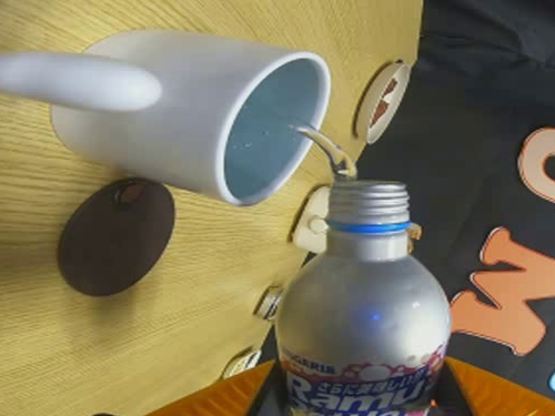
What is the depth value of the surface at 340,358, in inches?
Looks like 4.0in.
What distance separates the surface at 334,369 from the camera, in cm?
The depth is 10.2cm.
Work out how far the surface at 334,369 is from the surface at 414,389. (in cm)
approx 3.2cm
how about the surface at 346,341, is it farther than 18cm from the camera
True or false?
false
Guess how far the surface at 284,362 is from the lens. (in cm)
Depth: 11.9cm.
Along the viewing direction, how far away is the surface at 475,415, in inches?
That's 3.0in.
